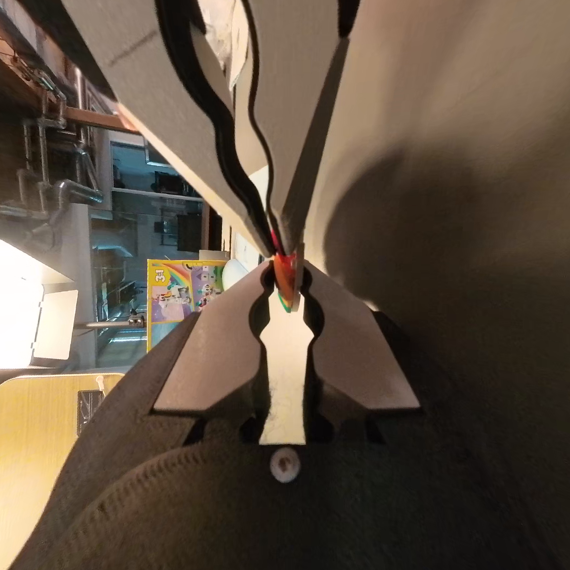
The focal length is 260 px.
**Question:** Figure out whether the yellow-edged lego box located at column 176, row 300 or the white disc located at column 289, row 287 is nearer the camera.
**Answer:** white disc

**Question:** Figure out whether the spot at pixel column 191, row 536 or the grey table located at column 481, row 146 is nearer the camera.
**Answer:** spot at pixel column 191, row 536

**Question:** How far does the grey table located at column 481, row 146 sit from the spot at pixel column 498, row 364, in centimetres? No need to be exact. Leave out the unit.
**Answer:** 6

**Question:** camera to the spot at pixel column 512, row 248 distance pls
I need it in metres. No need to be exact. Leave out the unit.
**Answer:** 0.06

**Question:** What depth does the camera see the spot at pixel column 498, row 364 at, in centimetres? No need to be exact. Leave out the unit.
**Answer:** 7

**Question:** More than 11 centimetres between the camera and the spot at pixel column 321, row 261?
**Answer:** Yes

